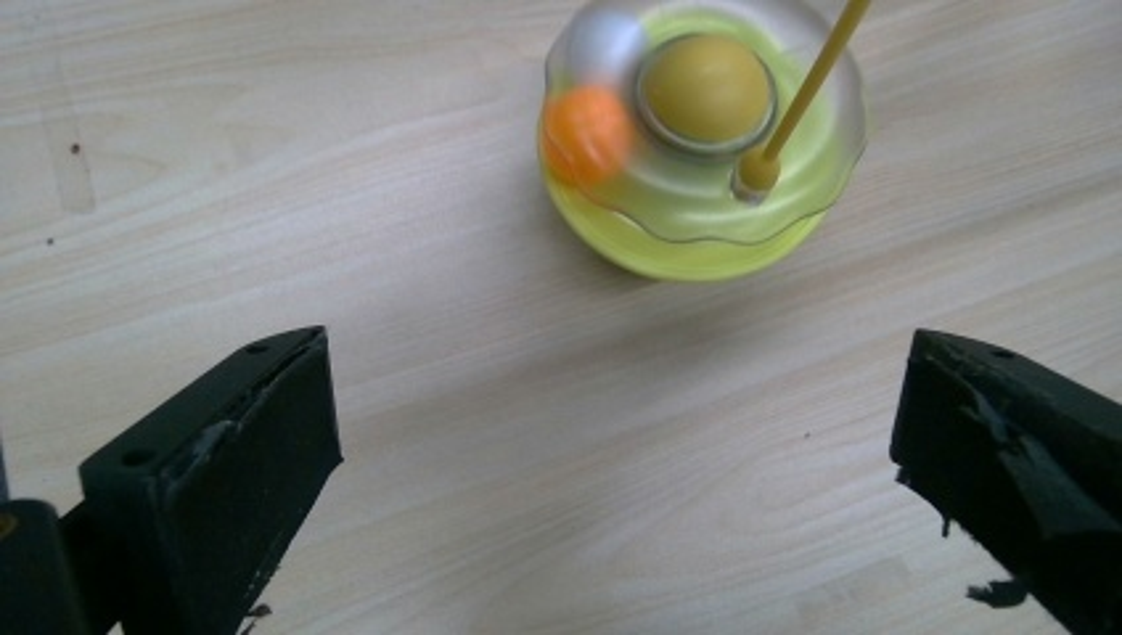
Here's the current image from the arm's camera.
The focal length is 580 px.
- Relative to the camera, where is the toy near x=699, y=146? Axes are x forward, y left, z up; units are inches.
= (5.6, -1.4, 1.7)
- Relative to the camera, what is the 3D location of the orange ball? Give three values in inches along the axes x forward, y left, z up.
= (5.8, -0.3, 2.0)
